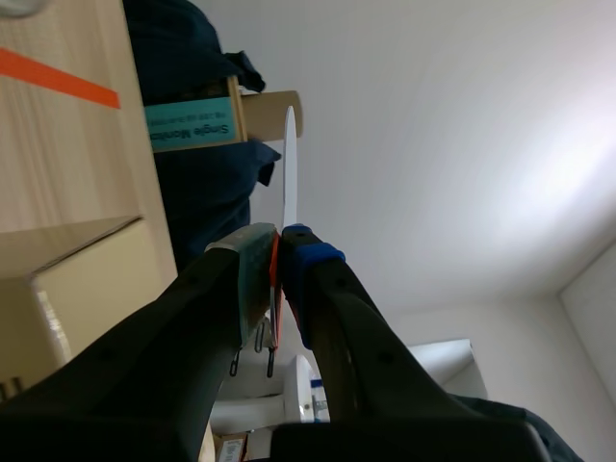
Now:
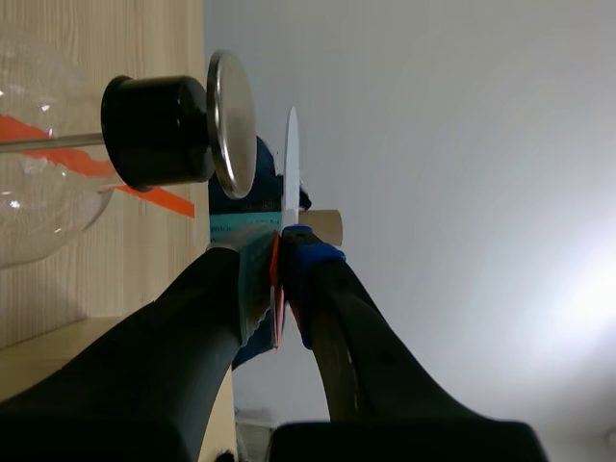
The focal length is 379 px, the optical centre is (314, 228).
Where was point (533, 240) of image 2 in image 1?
[507, 116]
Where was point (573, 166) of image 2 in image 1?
[555, 29]
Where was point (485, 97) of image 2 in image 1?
out of view
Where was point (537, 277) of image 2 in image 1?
[508, 155]
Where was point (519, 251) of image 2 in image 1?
[492, 129]
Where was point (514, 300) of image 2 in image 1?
[484, 180]
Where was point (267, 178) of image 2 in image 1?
[208, 57]
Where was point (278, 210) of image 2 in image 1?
[226, 95]
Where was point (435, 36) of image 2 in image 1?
out of view
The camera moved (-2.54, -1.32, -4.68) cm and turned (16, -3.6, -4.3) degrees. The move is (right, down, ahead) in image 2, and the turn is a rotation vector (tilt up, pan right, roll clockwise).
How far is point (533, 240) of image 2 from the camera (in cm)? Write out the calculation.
Match in image 1: (507, 116)
Lens distortion: small
Corrected for the turn = (507, 116) rotated by (-16, 3.6, 4.3) degrees = (534, 238)
Parallax in y = 238 − 240 = -2 px, too small to triangulate
Depth ≈ 132.2 cm
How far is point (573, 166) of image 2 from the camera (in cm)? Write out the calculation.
Match in image 1: (555, 29)
Lens distortion: small
Corrected for the turn = (555, 29) rotated by (-16, 3.6, 4.3) degrees = (575, 162)
Parallax in y = 162 − 166 = -4 px, too small to triangulate
Depth ≈ 115.5 cm
